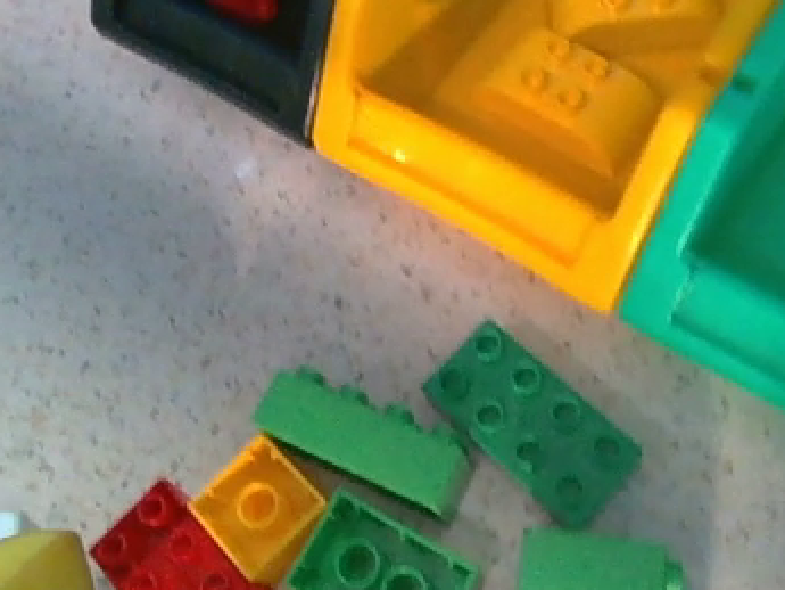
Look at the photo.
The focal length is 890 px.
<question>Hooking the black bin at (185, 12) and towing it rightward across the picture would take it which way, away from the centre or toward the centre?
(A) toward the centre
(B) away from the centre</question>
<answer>(A) toward the centre</answer>
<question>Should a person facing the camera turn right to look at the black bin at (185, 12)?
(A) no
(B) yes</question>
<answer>(B) yes</answer>
